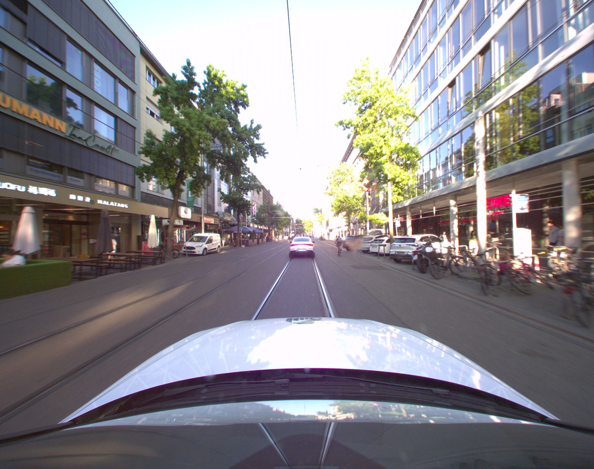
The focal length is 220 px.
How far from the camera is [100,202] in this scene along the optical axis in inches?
467

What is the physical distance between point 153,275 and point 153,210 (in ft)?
29.0

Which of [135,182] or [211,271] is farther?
[135,182]

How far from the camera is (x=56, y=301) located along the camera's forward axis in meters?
5.51

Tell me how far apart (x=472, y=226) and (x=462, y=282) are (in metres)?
17.3

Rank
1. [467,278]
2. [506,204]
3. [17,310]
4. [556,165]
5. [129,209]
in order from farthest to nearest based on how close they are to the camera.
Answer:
[129,209], [506,204], [556,165], [467,278], [17,310]

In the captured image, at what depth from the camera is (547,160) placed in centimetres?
844

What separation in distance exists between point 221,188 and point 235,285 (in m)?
32.1

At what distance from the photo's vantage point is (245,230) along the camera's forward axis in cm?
3428

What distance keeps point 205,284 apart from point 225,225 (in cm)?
2667

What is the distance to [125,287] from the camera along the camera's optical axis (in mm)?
7040

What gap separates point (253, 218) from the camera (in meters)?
47.6

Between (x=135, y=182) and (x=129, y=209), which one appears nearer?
(x=129, y=209)

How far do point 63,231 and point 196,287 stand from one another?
493 inches

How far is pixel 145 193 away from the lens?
740 inches

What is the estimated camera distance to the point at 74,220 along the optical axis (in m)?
14.6

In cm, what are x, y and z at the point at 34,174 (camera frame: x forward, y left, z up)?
(1115, 1337, 292)

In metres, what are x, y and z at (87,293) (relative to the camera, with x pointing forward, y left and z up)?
(6.46, 6.20, -1.72)

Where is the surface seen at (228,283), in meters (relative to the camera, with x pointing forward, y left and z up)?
(7.24, 2.37, -1.63)

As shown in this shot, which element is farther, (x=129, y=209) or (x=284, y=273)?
(x=129, y=209)

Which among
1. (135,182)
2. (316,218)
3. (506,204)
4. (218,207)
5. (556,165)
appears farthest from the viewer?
(316,218)

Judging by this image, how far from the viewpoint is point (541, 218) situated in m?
14.6

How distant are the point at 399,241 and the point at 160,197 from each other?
20.7 metres
